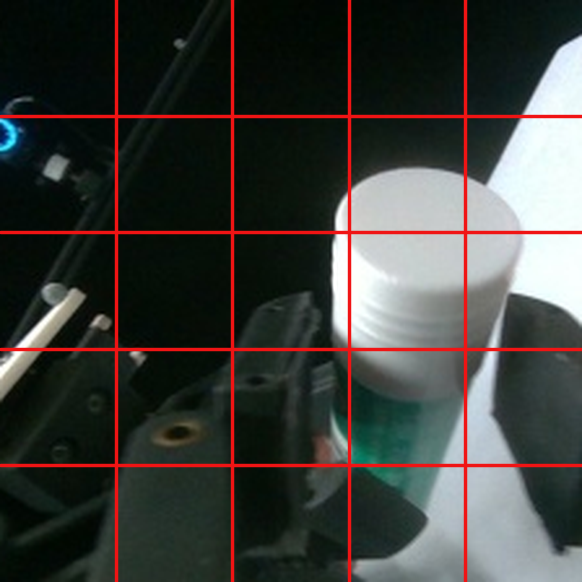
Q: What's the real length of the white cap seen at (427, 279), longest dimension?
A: 0.035 m
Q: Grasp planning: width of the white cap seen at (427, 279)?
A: 0.025 m
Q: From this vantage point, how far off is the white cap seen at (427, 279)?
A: 0.072 m
